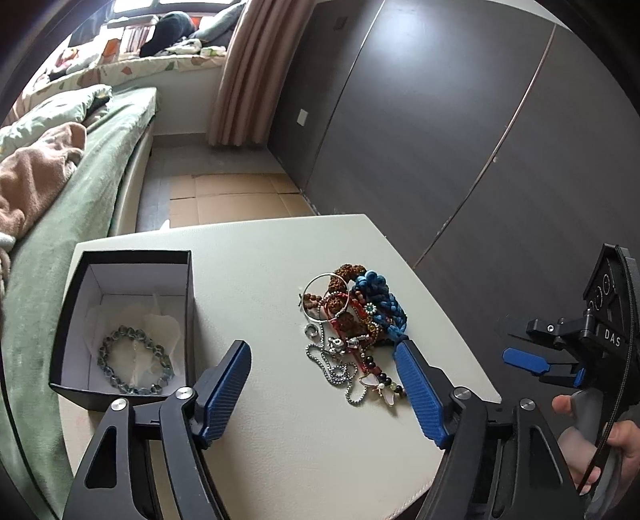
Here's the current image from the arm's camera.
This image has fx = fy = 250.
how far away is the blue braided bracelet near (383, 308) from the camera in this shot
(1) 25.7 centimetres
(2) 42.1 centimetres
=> (1)
